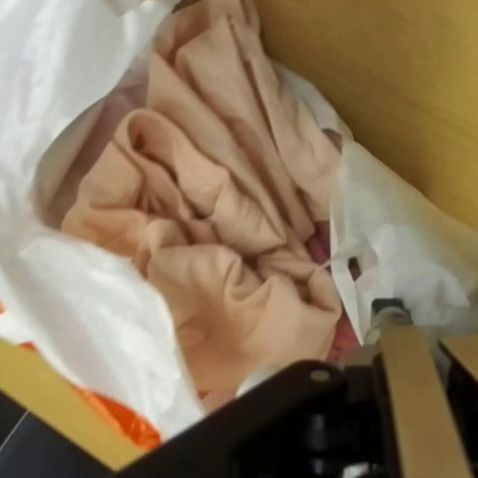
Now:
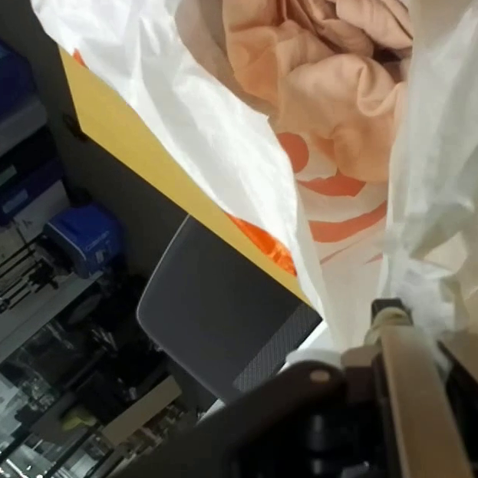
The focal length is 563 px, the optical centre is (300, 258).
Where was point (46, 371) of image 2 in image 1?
out of view
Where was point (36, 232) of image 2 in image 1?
out of view
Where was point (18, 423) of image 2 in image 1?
out of view
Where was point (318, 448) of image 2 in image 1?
on the gripper
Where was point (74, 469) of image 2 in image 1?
out of view
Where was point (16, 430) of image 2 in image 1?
out of view
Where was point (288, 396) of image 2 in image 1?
on the gripper
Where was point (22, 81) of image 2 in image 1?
out of view
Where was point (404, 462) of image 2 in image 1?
on the gripper
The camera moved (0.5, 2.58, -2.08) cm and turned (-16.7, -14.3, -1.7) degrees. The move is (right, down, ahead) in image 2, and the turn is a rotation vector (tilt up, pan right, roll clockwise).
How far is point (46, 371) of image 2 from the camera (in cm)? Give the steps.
Match in image 1: out of view, so can't triangulate
Depth ≈ 528.3 cm
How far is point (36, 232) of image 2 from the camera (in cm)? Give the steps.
Match in image 1: out of view, so can't triangulate
Depth ≈ 430.7 cm
